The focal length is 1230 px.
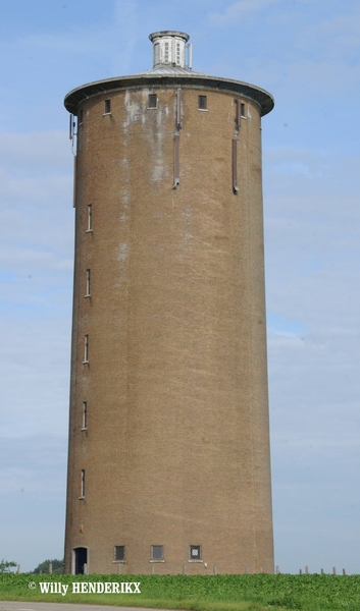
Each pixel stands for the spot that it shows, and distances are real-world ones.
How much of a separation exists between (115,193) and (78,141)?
5488 millimetres

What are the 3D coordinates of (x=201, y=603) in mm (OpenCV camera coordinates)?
(659, 9183, 37719)

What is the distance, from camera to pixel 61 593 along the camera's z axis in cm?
4472

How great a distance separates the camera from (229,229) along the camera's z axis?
61.1 metres

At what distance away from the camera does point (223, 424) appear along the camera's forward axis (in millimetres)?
58969

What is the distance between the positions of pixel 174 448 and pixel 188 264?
8922 millimetres

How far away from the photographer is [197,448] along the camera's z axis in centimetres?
5794

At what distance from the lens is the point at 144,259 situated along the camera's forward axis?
59438 mm

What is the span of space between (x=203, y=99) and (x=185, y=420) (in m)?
16.2

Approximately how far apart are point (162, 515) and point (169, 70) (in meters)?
22.5

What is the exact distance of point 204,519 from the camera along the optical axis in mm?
57562

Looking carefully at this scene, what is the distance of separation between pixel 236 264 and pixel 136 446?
10431 millimetres

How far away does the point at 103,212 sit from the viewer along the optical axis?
61.3 meters

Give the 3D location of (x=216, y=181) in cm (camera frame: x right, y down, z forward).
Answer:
(183, -617, 6103)

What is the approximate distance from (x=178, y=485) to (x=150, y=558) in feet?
11.9

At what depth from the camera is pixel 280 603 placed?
38438 millimetres

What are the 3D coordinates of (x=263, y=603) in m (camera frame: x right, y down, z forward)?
(2.66, 9.49, 38.97)

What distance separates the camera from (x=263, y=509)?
60688mm
